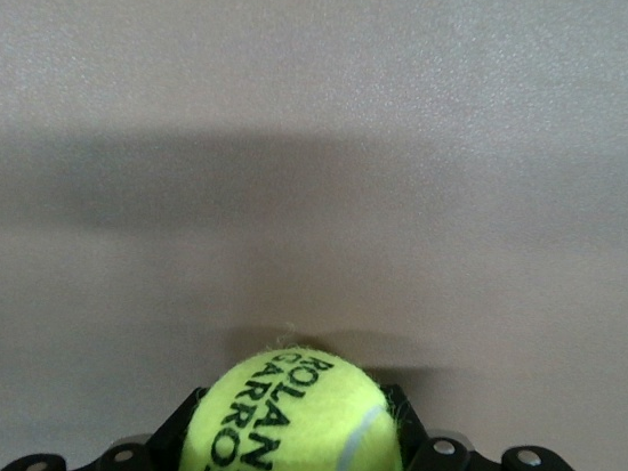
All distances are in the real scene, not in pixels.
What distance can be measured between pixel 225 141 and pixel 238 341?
6.8 cm

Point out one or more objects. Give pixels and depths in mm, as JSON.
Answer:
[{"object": "ball", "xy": [284, 440], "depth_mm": 94}]

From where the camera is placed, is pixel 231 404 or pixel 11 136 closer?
pixel 231 404

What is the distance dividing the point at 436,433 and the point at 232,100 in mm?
124

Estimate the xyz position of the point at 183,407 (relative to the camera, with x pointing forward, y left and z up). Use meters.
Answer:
(0.130, 0.039, -0.051)

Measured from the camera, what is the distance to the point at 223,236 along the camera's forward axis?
5.73 inches

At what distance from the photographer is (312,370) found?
0.111 metres

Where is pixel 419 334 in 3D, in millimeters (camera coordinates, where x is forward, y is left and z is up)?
(150, -36, -34)

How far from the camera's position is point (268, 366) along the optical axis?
0.371ft

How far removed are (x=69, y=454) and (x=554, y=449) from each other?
0.183 metres

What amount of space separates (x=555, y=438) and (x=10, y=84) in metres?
0.219

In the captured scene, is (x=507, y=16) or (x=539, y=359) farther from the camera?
(x=539, y=359)

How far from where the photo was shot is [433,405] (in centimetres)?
15.7

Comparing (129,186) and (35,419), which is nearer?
(129,186)

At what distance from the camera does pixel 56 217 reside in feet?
0.481

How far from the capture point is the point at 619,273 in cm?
14.2

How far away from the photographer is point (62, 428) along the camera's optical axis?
0.543ft

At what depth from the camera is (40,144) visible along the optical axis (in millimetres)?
141
